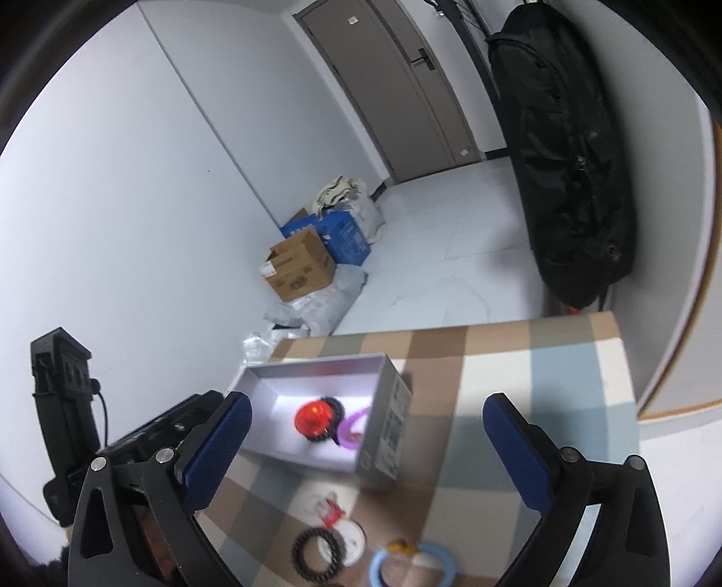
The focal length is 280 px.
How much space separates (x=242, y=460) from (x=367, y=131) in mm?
2500

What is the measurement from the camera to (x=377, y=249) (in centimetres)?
151.5

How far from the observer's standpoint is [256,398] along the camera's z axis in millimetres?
297

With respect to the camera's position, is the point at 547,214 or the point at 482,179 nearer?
the point at 547,214

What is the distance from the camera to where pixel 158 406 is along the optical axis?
2.497 feet

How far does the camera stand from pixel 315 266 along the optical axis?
1.113 m

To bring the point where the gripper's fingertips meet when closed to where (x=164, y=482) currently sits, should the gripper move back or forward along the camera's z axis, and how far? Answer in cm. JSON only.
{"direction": "back", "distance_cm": 8.2}

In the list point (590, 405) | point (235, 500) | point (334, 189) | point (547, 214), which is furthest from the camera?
point (334, 189)

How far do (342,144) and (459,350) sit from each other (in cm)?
213.3

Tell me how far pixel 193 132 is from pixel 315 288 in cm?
96.0

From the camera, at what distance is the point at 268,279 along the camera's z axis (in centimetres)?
115.9

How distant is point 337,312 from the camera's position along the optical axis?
113.3 centimetres

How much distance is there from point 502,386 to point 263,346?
3.393ft

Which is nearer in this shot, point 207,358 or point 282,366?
point 282,366

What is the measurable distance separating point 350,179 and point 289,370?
134.9cm

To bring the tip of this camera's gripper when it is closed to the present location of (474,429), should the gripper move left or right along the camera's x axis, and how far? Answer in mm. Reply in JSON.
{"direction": "right", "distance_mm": 81}

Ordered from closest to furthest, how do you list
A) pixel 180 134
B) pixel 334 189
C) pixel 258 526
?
pixel 258 526, pixel 180 134, pixel 334 189

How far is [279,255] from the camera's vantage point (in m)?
1.094

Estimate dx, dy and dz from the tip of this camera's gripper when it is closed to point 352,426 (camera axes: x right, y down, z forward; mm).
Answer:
(-16, 68, 116)

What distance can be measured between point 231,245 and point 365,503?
1.178m

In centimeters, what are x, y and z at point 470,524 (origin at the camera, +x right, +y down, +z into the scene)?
(6.8, 14.1, 13.7)

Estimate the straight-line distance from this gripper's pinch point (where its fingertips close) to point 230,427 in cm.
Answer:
6.7

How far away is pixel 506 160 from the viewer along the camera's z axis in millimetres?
1762

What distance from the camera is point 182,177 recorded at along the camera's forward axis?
868mm

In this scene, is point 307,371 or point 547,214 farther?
point 547,214

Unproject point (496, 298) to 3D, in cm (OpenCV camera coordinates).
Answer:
(41.9, -5.0, 84.7)

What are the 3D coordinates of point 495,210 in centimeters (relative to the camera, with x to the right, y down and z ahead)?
(65.4, -53.3, 125.6)
